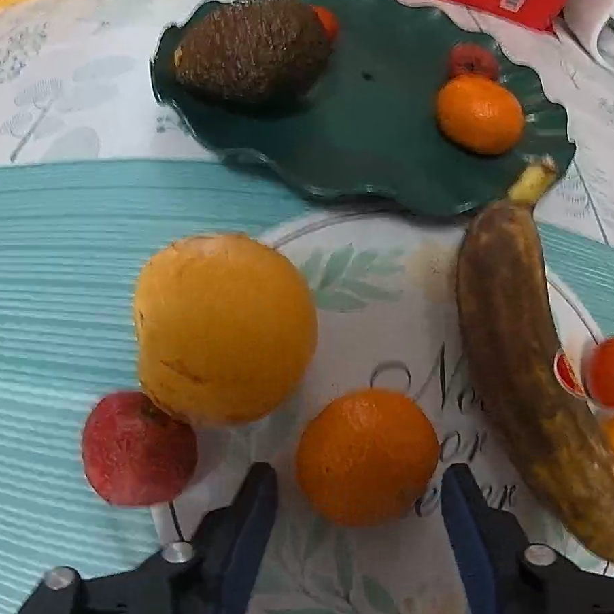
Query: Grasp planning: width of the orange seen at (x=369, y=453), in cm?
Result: 3.8 centimeters.
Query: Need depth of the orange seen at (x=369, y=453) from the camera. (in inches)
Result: 4.0 inches.
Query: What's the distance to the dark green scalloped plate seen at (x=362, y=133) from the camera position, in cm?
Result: 18.0 centimeters.
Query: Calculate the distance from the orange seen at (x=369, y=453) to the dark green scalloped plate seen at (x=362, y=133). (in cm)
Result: 15.6 centimeters.
